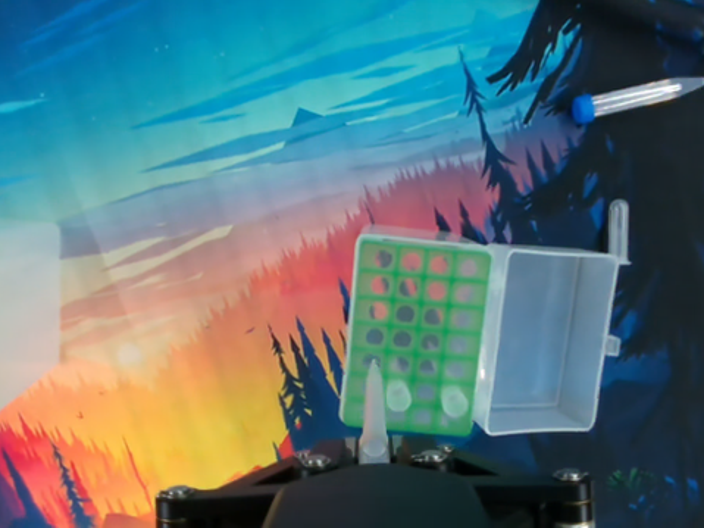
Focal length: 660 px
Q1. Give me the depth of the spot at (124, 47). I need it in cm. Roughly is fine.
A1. 53

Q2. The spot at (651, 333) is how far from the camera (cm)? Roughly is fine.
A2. 56

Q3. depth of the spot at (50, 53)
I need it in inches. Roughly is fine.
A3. 21

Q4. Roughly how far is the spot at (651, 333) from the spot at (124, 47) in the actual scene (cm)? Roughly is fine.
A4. 49

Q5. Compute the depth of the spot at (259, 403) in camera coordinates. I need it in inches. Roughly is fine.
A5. 22

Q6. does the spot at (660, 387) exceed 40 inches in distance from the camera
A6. no

